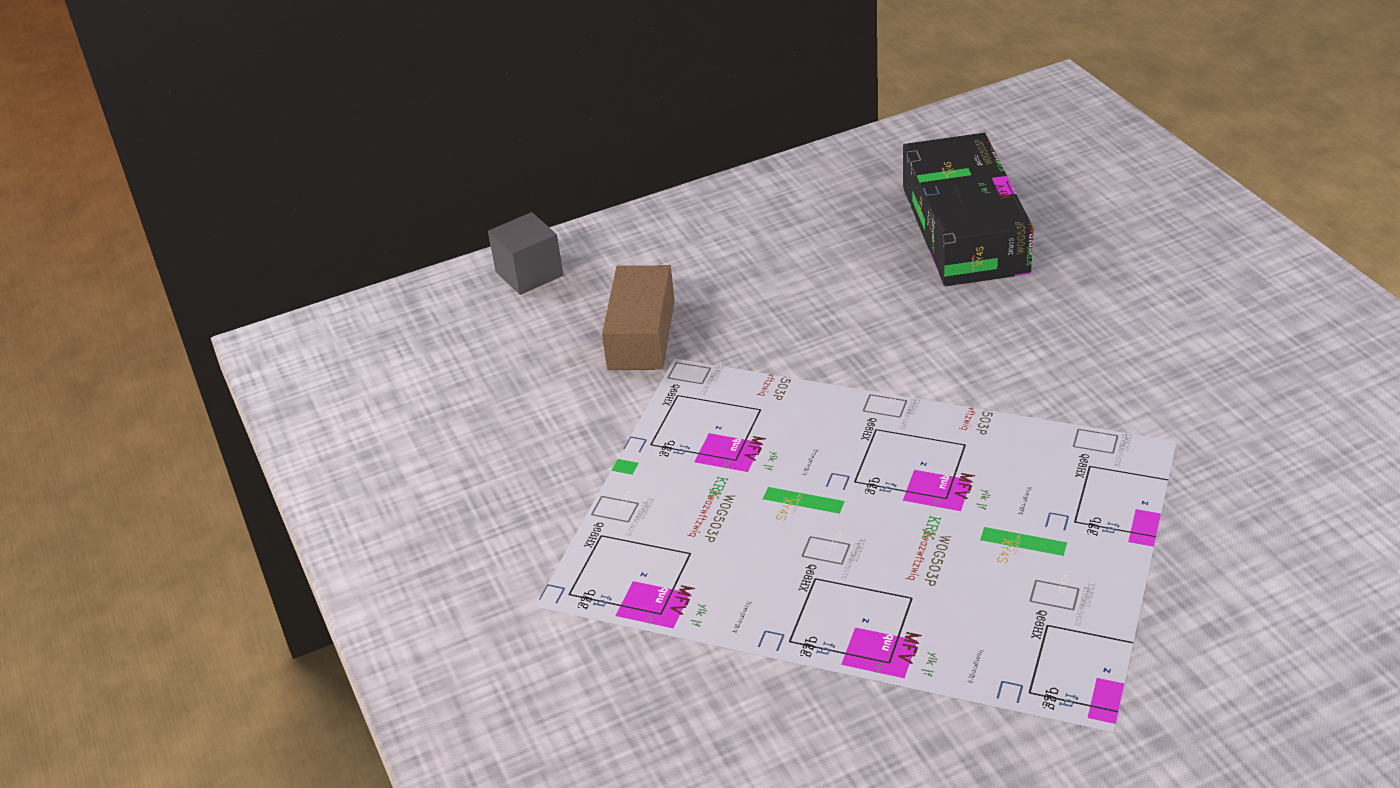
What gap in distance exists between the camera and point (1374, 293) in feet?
3.409

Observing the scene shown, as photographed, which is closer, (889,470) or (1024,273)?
(889,470)

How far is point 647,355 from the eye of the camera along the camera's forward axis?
102.9 cm

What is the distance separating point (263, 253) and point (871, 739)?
32.08 inches

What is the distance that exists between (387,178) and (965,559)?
73.0cm

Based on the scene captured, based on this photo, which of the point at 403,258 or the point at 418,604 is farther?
the point at 403,258

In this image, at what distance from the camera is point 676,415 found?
3.289 feet

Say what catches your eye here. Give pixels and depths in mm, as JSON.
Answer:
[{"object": "box", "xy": [638, 317], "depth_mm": 1030}, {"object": "block", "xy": [525, 253], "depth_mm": 1090}]

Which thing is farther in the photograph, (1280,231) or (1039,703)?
(1280,231)

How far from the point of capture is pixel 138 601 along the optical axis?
1789 millimetres

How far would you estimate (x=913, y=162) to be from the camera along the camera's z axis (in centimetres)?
112.1

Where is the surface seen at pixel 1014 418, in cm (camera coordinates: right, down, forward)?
(17.8, 1.4, 97.8)

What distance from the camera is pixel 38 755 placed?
5.388ft

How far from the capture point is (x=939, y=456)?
0.959m

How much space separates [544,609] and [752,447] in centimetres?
16.0

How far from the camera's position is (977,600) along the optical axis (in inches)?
34.45

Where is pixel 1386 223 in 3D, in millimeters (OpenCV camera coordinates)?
(844, -210, 2121)

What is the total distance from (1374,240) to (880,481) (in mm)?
1377
